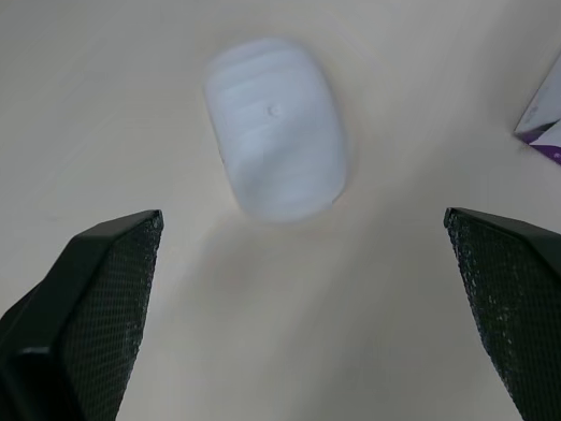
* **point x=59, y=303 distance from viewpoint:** 0.060 m.
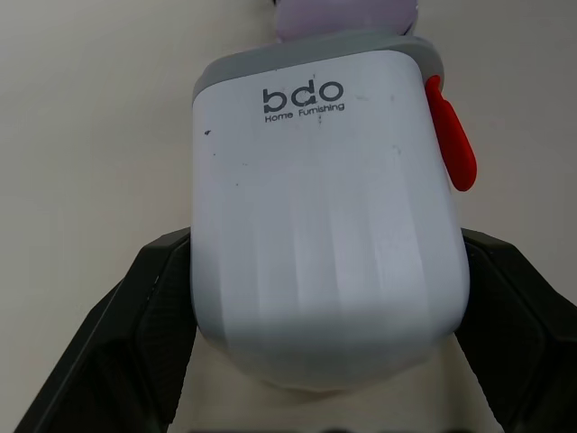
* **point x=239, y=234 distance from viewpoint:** 0.073 m.
